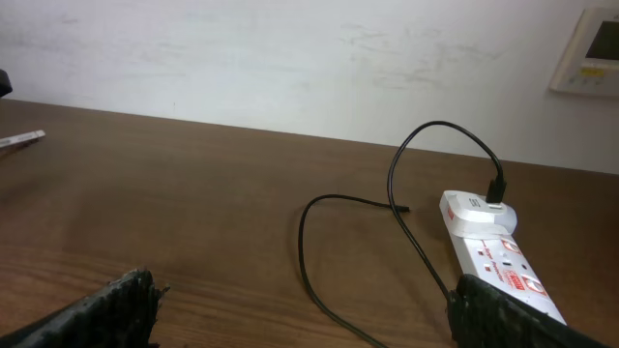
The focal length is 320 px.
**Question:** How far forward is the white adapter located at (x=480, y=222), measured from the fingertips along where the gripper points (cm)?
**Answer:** 21.4

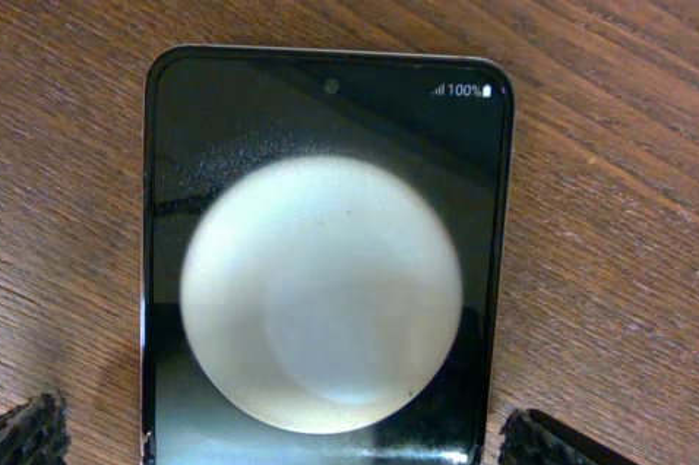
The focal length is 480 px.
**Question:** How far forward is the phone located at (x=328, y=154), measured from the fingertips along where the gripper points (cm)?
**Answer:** 2.8

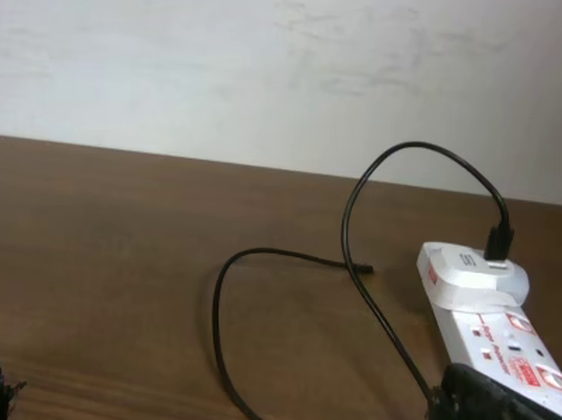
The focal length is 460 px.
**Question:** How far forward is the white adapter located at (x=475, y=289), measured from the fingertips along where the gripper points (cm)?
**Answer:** 21.4

